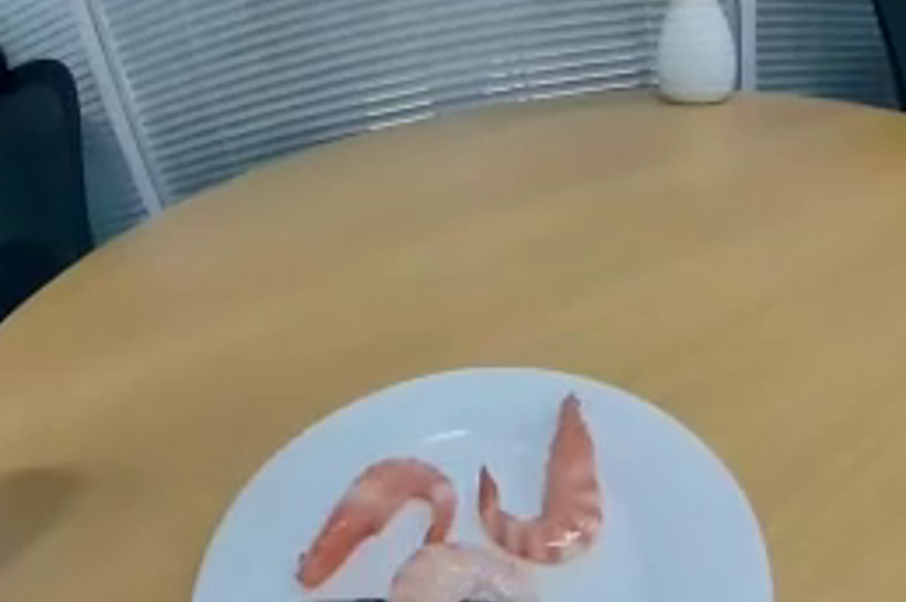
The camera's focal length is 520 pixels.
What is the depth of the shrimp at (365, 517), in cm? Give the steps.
Actual span: about 4.4 cm
Opposite edges: (315, 536), (450, 487)
Span in pixels = sqrt((450 - 315)^2 + (536 - 487)^2) = 144 px
Depth = focal length * actual span / span in pixels = 520 * 4.4 / 144 = 15.9 cm
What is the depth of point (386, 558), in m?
0.14
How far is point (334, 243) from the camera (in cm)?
38.2
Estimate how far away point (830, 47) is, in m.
0.74
